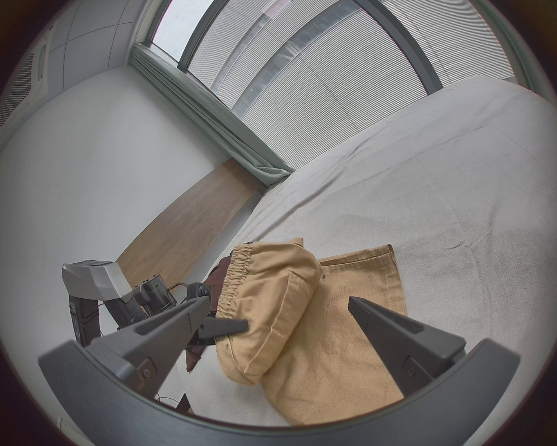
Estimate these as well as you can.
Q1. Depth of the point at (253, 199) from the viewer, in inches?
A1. 53.6 in

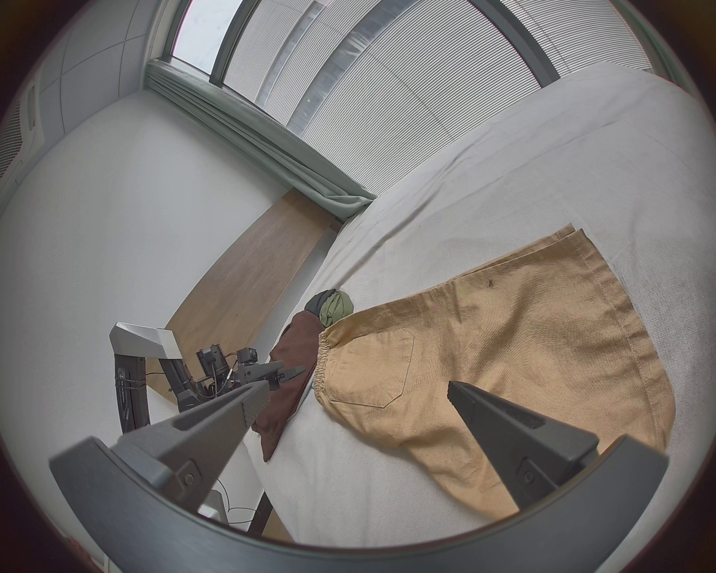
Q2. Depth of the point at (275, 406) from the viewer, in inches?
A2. 16.6 in

